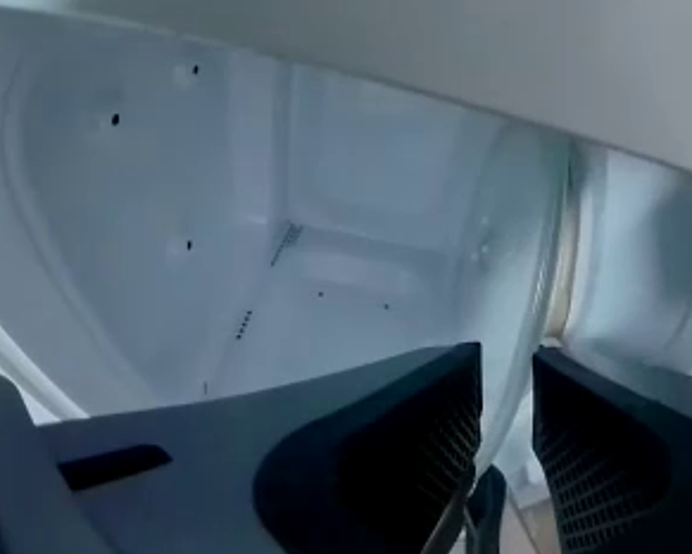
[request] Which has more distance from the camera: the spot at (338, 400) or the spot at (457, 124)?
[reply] The spot at (457, 124)
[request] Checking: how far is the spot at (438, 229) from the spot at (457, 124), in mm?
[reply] ~119 mm
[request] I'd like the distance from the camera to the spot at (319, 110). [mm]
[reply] ~301 mm
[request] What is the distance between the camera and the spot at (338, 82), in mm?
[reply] ~276 mm
